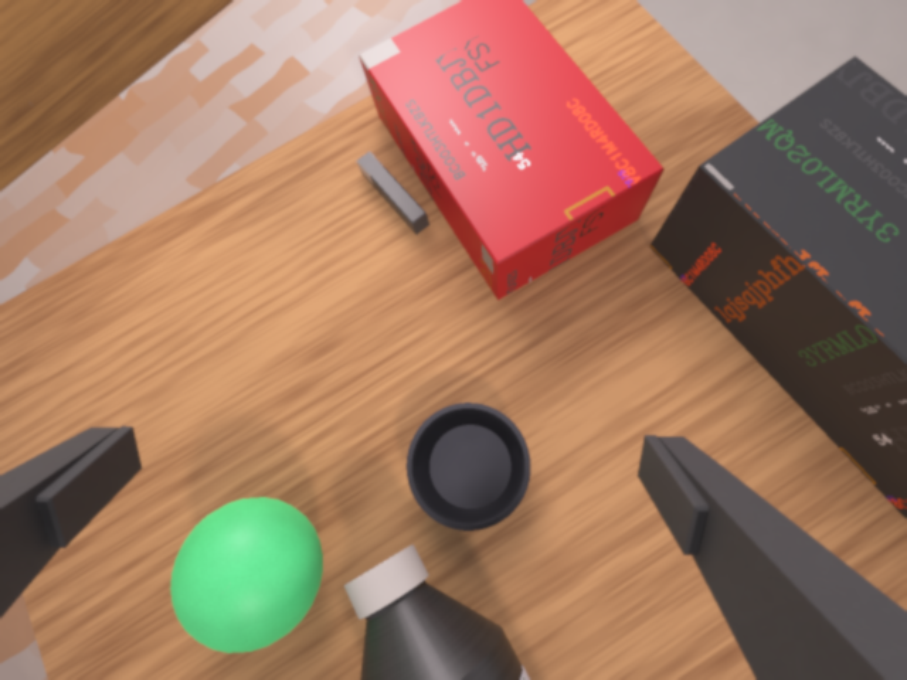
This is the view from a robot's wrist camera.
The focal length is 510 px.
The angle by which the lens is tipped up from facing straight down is 17 degrees.
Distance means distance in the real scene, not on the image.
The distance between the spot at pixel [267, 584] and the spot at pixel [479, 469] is 98 mm.
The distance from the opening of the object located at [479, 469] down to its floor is 15 mm.
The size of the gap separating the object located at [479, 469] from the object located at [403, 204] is 97 mm.
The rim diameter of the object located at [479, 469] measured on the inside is 49 mm.
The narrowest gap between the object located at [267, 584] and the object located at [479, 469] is 42 mm.
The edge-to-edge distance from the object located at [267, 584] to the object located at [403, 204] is 145 mm.
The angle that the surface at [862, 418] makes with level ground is 90 degrees.
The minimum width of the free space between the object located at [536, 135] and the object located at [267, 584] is 132 mm.
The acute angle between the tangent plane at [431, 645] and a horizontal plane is 40 degrees.
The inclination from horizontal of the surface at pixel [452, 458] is 0 degrees.
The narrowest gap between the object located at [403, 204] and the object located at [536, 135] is 9 mm.
